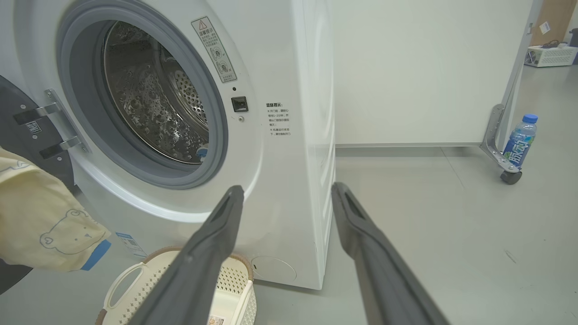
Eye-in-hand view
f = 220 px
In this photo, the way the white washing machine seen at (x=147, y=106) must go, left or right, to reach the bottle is right.
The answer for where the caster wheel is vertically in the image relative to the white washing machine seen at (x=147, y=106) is down.
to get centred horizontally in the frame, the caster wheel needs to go left.
